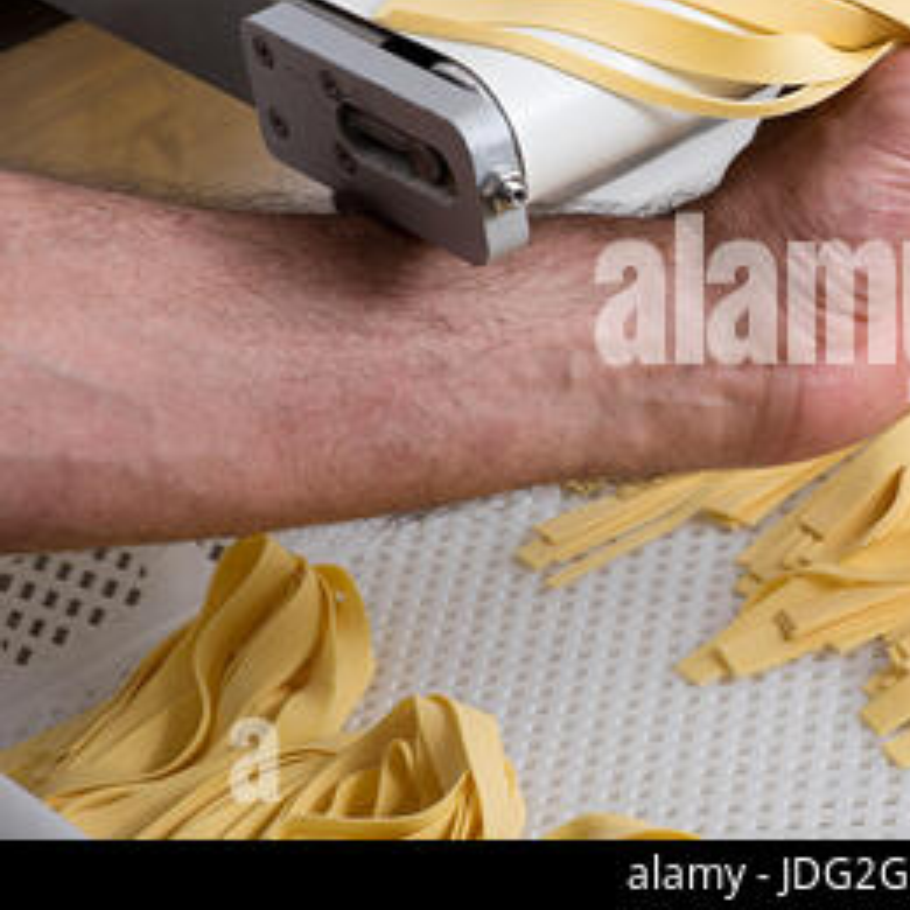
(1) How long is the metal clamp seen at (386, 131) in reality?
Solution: 0.078 meters.
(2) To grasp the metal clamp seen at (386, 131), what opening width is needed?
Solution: 0.037 meters.
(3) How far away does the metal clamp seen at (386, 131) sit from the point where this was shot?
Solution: 0.849 meters.
